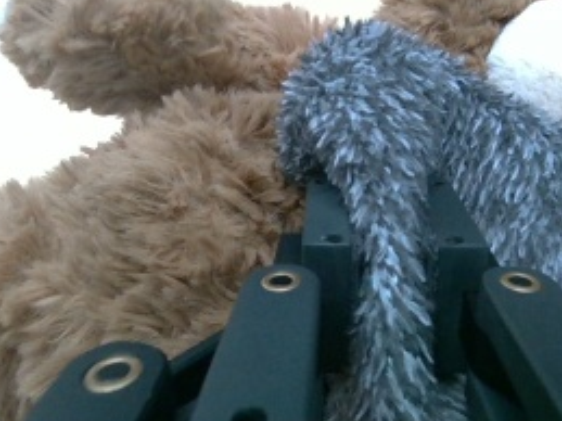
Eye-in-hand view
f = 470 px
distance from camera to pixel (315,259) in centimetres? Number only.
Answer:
8.2
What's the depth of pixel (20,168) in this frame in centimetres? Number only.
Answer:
28.1
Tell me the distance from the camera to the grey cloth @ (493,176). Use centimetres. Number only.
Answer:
10.0
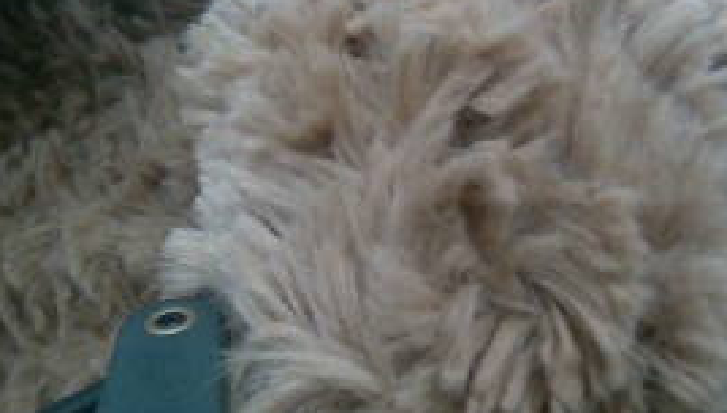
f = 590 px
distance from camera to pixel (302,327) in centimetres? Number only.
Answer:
7.5
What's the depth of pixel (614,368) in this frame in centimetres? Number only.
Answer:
6.7
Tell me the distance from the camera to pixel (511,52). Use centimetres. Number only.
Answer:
7.3
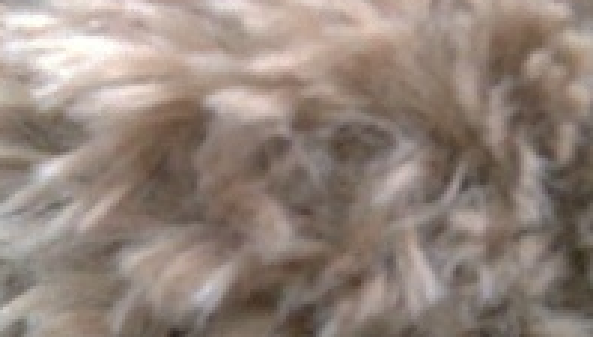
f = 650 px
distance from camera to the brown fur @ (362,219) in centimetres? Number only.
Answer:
5.9
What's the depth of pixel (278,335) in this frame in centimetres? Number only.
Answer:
5.9
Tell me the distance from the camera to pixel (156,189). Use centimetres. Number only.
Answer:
6.3
